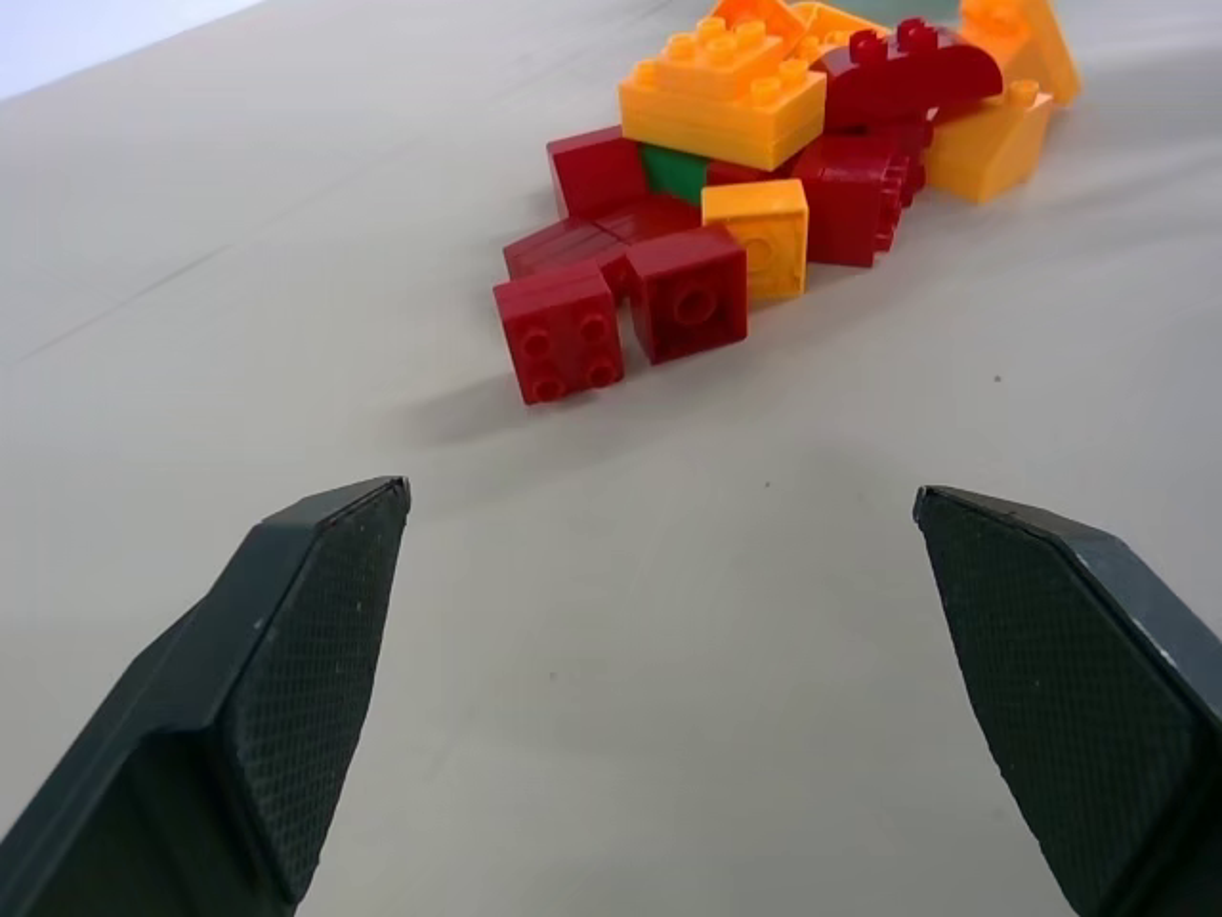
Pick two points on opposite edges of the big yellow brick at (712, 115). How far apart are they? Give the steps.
Actual span: about 6.3 cm
Opposite edges: (621, 116), (822, 114)
Apparent span = sqrt((822 - 621)^2 + (116 - 114)^2) = 201 px
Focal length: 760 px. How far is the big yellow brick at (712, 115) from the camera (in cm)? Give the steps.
Distance from the camera = focal length * actual span / apparent span = 760 * 6.3 / 201 = 23.8 cm
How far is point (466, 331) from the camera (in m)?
0.230
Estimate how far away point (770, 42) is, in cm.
22.3
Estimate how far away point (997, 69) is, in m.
0.224
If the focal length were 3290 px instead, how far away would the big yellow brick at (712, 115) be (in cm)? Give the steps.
Distance from the camera = focal length * actual span / apparent span = 3290 * 6.3 / 201 = 103.1 cm
